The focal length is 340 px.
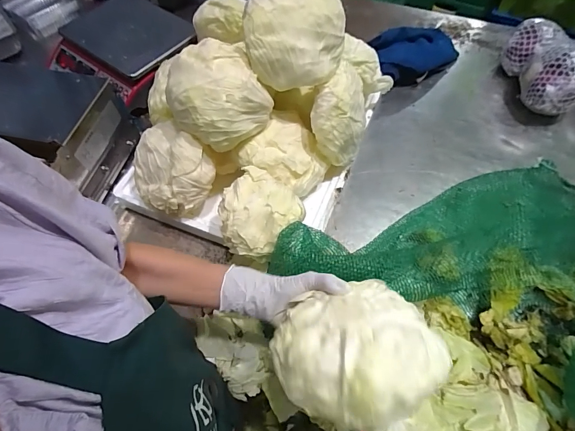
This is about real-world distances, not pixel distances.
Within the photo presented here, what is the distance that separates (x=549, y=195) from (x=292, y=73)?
1.753 feet

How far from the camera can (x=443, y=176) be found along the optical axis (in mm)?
725

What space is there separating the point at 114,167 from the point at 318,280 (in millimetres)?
544

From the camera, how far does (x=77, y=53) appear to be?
2.651 ft

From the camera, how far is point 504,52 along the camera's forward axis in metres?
0.876

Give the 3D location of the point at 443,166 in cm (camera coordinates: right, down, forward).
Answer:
(32.3, -10.0, 74.2)

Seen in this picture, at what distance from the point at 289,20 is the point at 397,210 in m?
0.386

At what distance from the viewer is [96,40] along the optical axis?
79.9cm

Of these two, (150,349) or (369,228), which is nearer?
(150,349)

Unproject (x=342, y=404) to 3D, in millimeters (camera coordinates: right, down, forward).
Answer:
(46, 162, 285)

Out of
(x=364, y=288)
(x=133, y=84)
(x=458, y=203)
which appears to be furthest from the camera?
(x=133, y=84)

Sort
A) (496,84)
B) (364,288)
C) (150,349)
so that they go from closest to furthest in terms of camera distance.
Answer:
(150,349) < (364,288) < (496,84)

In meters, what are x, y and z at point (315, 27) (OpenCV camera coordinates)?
(0.040, -0.282, 0.534)

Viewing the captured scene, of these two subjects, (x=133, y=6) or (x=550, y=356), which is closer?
(x=550, y=356)

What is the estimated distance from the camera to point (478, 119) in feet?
2.665

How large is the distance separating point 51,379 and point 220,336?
36.6 centimetres

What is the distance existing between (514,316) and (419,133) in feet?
1.374

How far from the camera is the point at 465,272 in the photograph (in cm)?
52.1

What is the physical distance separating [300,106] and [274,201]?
26.0cm

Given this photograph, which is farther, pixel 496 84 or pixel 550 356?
pixel 496 84

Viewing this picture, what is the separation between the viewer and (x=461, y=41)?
3.156 feet

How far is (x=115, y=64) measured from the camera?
0.752 meters

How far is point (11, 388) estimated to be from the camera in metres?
0.171
